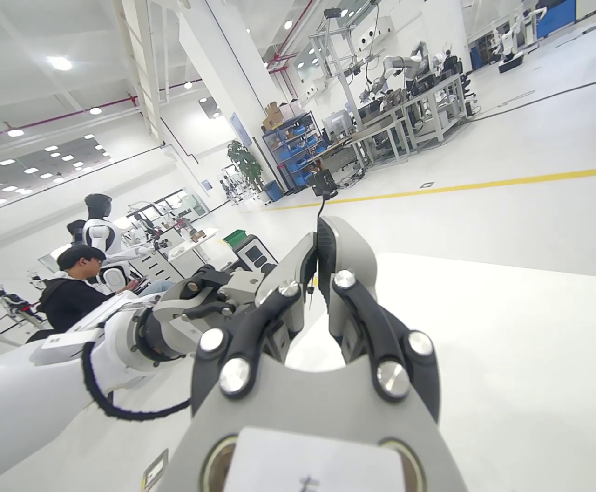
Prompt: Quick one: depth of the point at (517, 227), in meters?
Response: ~1.28 m.

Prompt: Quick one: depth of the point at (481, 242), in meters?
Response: ~1.32 m.

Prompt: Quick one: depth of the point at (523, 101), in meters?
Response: ~3.00 m.

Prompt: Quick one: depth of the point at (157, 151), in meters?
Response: ~5.72 m.

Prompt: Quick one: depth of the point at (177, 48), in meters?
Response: ~4.61 m.

